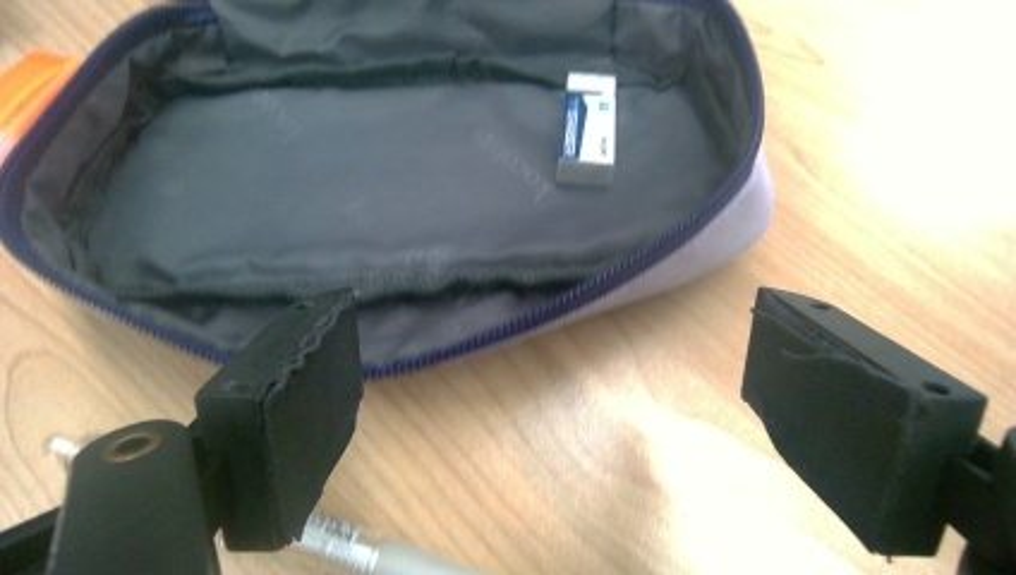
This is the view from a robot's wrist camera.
**Question:** How wide is the eraser, so I know how far to open the claw? Tell me briefly.
**Answer:** Approximately 1.6 centimeters.

**Question:** What is the depth value of the eraser? Answer in a sentence.
**Answer:** It's about 17.0 centimeters away.

